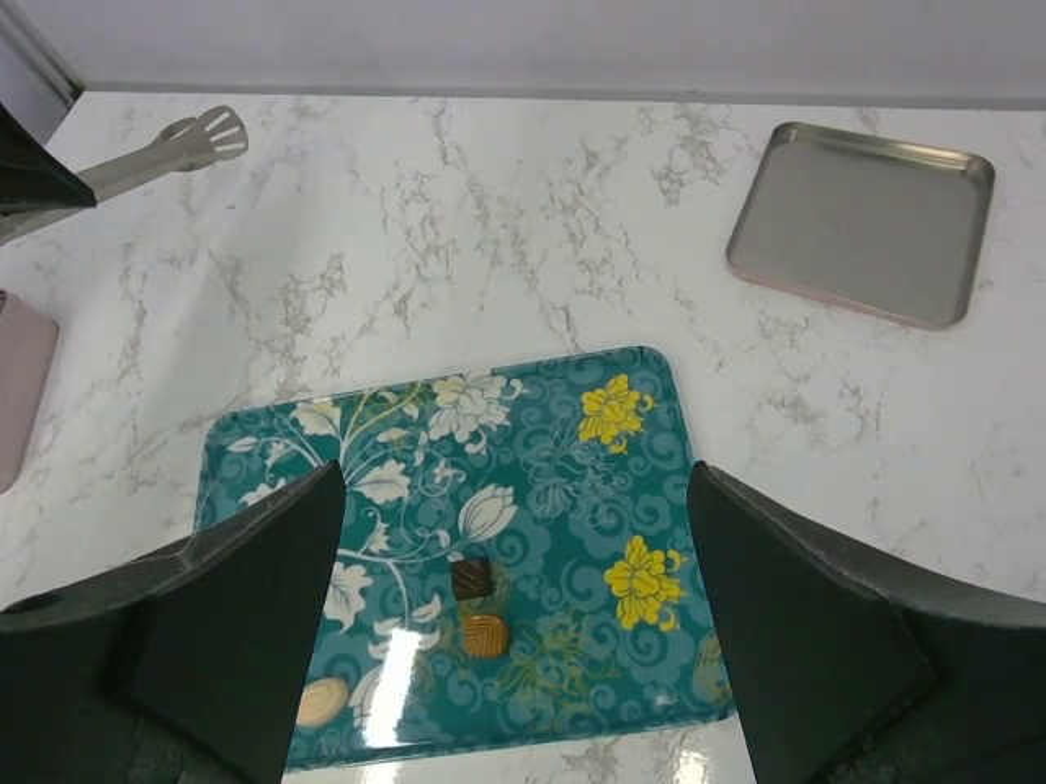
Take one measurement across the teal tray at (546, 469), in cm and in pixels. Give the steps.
True span ≈ 26.6 cm
Edges: (426, 381), (486, 747)
Span in pixels = √((486 - 426)² + (747 - 381)²) = 371 px
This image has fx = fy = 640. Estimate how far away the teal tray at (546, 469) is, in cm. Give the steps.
Depth = focal length × true span / span in pixels = 640 × 26.6 / 371 = 45.9 cm
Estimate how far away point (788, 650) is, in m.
0.094
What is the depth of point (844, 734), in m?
0.079
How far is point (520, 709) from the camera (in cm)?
40.5
